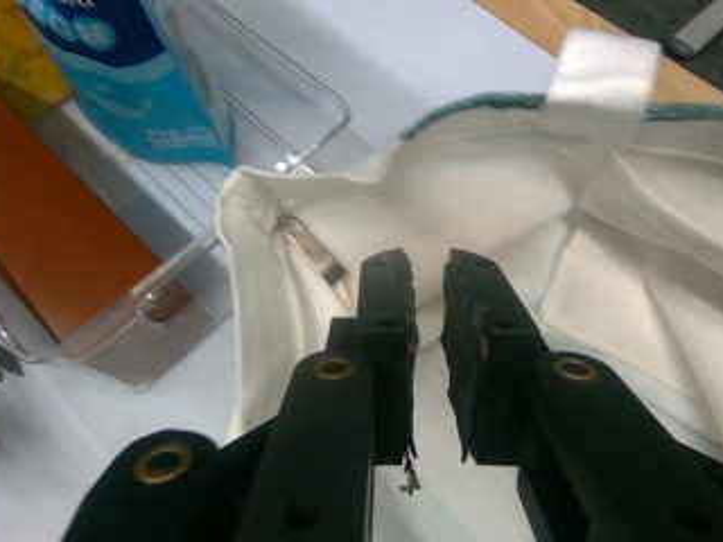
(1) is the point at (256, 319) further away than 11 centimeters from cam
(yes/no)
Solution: yes
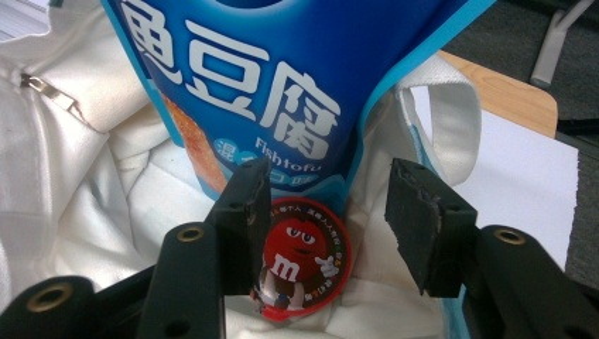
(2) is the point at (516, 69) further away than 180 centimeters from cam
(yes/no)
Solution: no
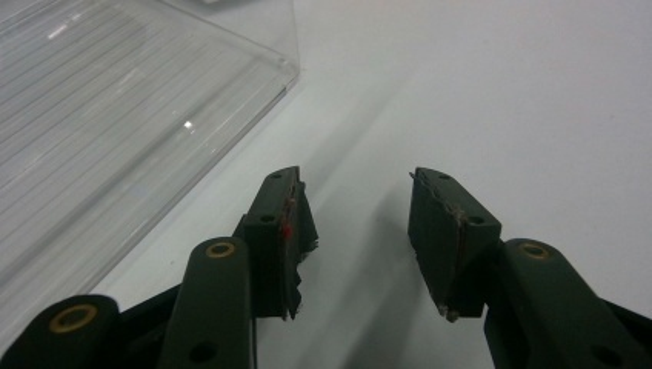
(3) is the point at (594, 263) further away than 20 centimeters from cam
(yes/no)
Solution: no
